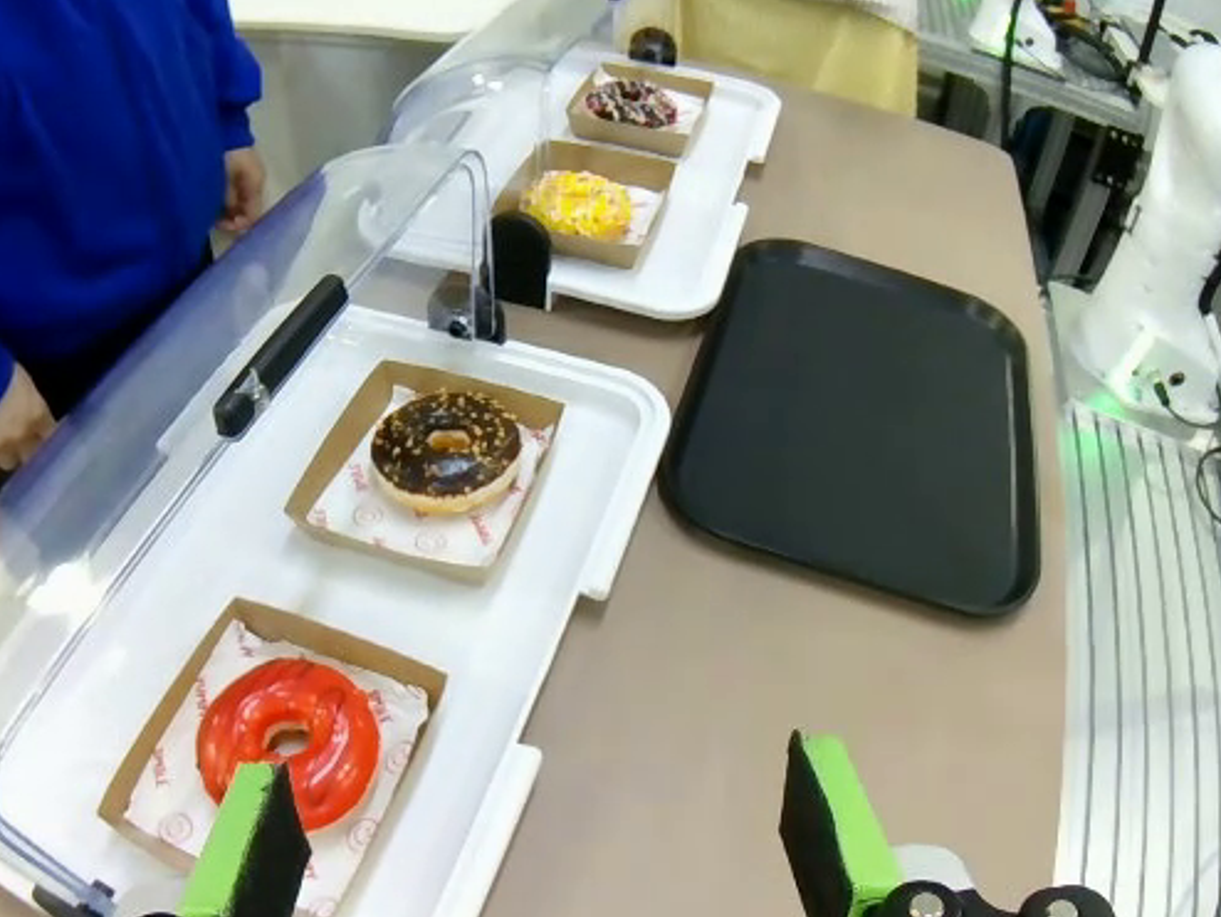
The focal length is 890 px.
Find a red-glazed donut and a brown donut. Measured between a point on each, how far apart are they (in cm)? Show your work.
Red-glazed donut: pixel (287, 695), depth ≈ 43.3 cm
Brown donut: pixel (448, 448), depth ≈ 55.0 cm
Difference across the image ≈ 15.4 cm
Depth difference = 55.0 - 43.3 = 11.7 cm
Total distance = √(difference across the image² + depth difference²) = √(15.4² + 11.7²) = 19.3 cm
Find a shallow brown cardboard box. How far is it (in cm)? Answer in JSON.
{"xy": [265, 621], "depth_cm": 47.8}
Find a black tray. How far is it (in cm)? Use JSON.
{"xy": [853, 418], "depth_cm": 60.6}
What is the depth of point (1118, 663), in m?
0.61
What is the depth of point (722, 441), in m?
0.59
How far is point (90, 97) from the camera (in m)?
0.52
